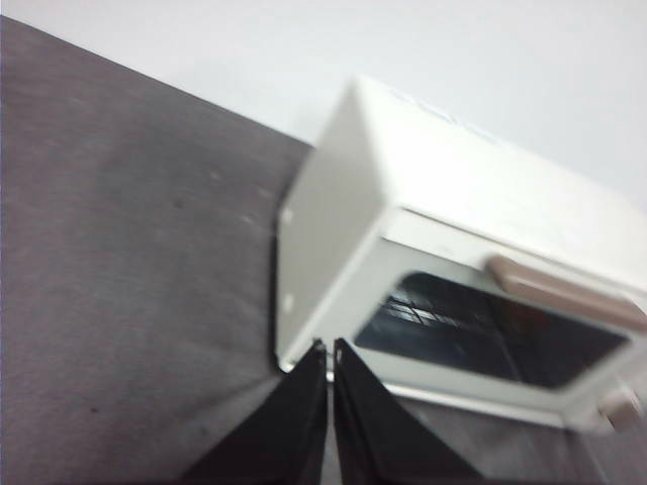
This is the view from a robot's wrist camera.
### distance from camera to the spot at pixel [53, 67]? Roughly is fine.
About 0.58 metres.

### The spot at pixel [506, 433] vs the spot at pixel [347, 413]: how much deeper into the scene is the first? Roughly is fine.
About 0.37 metres.

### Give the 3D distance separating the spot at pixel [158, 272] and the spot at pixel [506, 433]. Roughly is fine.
About 0.37 metres.

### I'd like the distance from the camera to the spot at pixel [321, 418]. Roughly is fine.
About 0.10 metres.

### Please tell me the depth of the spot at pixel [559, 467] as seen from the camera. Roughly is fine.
About 0.46 metres.

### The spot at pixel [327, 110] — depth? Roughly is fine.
About 0.71 metres.

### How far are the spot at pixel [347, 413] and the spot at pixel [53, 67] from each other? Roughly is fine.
About 0.65 metres.

